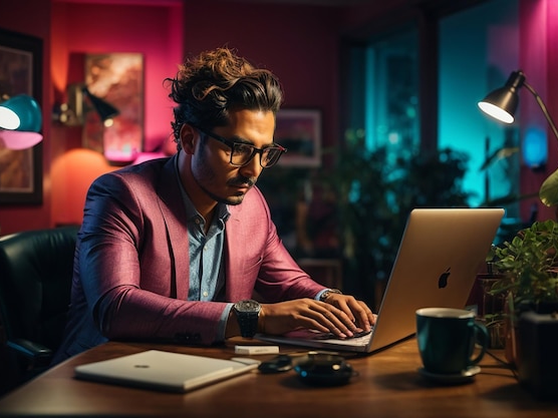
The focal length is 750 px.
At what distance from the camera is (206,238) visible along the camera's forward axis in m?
2.15

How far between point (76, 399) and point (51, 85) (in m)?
5.10

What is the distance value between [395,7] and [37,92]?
2.70 m

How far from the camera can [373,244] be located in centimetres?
518

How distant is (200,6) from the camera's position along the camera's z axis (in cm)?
626

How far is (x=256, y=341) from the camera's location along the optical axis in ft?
5.33

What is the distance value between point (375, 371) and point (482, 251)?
1.56 ft

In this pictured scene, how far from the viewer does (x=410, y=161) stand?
4.90 metres

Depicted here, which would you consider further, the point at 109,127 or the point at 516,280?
the point at 109,127

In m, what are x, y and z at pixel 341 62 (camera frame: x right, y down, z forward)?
(0.53, -1.24, 6.36)

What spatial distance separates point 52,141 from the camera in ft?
19.4

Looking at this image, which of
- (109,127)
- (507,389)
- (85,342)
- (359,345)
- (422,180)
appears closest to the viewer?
(507,389)

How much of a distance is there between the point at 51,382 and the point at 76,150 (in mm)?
5137

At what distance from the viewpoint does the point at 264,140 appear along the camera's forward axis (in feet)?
6.59

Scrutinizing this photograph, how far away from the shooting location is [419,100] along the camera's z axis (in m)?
5.51

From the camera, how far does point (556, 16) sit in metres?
3.27

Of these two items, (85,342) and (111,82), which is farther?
(111,82)

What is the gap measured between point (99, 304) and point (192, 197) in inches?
20.2

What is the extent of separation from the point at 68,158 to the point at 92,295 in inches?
182

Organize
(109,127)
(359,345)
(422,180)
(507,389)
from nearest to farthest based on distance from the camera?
(507,389) → (359,345) → (422,180) → (109,127)

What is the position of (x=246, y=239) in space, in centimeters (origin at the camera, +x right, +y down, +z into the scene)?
(-9, 9, 218)

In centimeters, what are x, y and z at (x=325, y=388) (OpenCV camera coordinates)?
(8, 29, 121)
